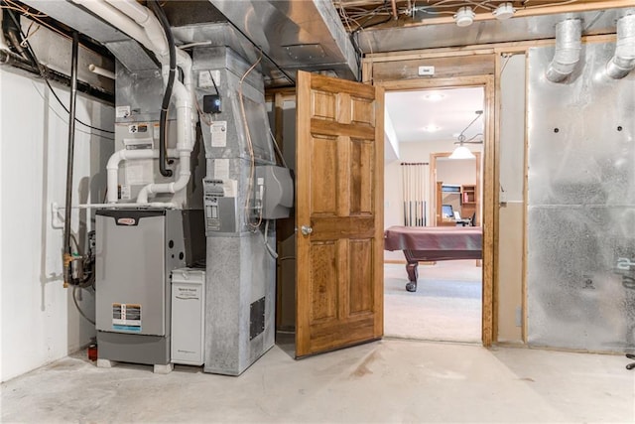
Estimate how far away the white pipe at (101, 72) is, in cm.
302.1
